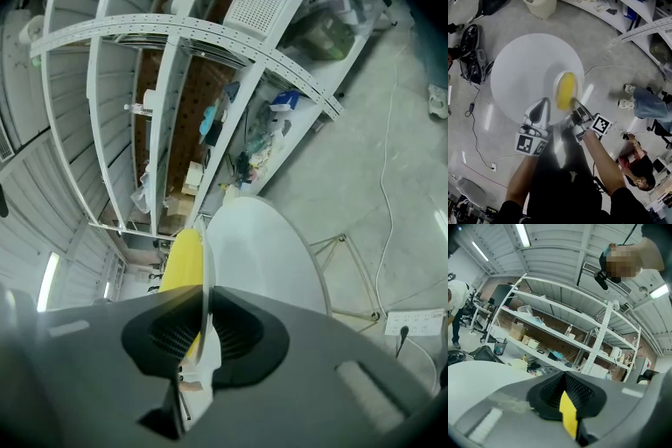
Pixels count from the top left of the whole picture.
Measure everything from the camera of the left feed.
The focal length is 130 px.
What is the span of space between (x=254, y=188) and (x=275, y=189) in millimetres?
170

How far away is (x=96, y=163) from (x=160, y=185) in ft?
2.735

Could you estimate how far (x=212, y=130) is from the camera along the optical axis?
732mm

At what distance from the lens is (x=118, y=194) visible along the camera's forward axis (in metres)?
1.081

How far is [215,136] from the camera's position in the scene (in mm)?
755

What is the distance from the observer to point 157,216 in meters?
1.368

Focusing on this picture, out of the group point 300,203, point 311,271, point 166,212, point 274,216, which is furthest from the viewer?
point 166,212

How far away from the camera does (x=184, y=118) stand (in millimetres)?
1011

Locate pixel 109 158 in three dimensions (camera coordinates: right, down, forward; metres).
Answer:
(-0.902, -0.528, 0.776)

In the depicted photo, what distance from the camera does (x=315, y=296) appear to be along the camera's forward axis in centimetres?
9.7

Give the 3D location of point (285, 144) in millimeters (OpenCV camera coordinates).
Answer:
(415, -521, 767)

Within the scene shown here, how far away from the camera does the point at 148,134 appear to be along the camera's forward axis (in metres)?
0.649

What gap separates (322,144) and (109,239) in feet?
13.414

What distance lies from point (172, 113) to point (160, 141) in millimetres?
343

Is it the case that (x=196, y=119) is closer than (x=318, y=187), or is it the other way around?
(x=318, y=187)

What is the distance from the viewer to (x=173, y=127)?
3.345 feet

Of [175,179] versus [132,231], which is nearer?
[175,179]
